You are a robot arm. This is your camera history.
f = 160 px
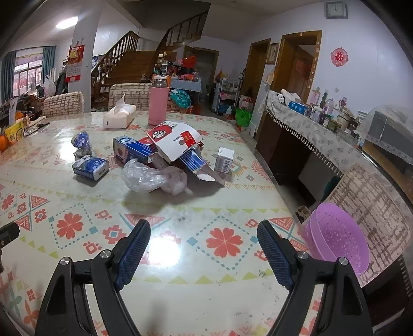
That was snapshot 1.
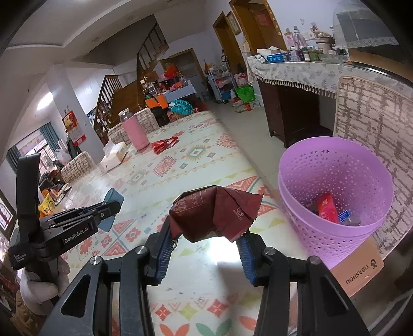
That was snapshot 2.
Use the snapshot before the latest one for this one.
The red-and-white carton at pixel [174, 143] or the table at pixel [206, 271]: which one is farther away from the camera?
The red-and-white carton.
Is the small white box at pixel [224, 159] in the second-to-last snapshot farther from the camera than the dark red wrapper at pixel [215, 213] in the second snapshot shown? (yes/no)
Yes.
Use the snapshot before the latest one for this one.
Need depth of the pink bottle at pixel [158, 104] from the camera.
0.498 m.
